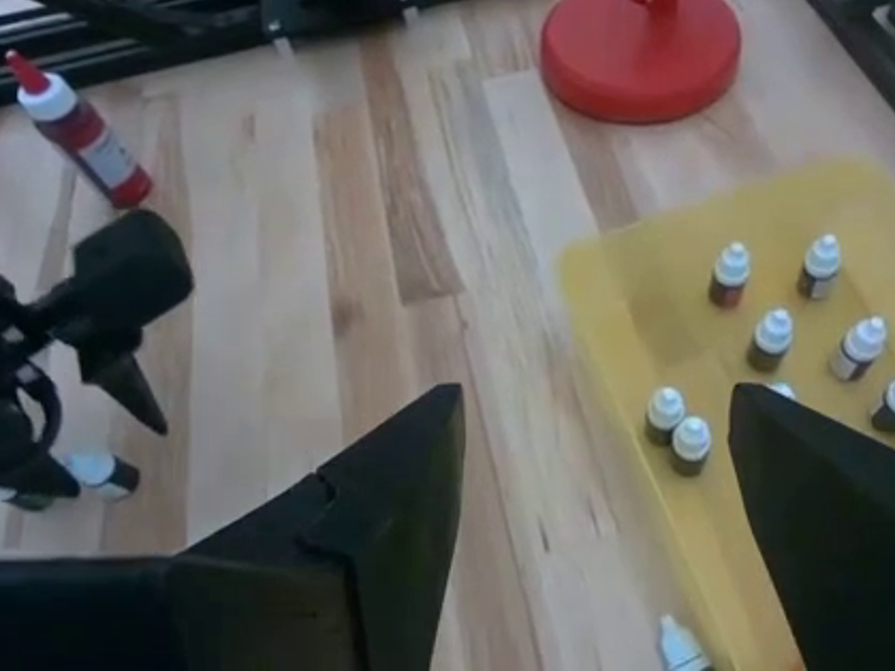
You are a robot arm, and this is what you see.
Input: Suppose a fan blew on the yellow tray at (661, 340) from the side that faces the centre of the picture. Which way would it get pushed, right or left?
Output: Right.
Input: Suppose a light puff of air blows the red-capped food coloring bottle at (67, 118) slightly toward the camera's left. Do the red-capped food coloring bottle at (67, 118) and the small dark bottle at (731, 266) end up further apart or closer together?
Output: Further apart.
Input: If the camera had to face the yellow tray at (661, 340) squarely, which way would it rotate, left or right?
Output: Right.
Input: If the red-capped food coloring bottle at (67, 118) slid steadily leftward across the picture while the small dark bottle at (731, 266) stayed put, would their side-to-side gap shrink at first?
Output: No.
